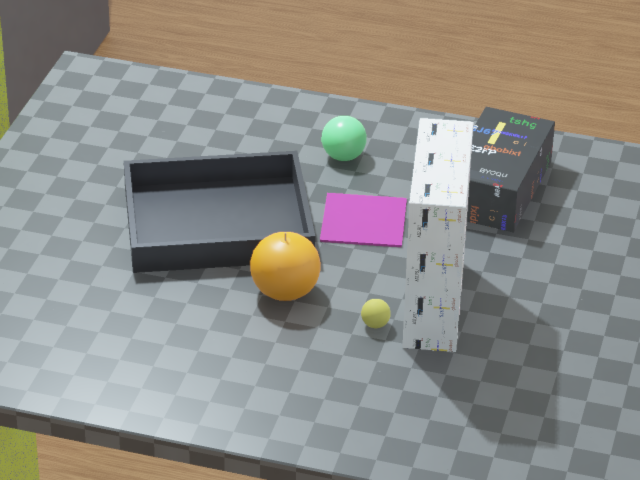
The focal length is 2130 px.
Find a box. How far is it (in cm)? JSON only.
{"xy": [506, 166], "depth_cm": 257.5}
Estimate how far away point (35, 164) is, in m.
2.672
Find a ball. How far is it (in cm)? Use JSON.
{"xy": [375, 313], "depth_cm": 239.7}
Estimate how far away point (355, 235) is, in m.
2.555
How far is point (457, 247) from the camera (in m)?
2.300
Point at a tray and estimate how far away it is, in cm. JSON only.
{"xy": [212, 208], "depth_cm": 259.6}
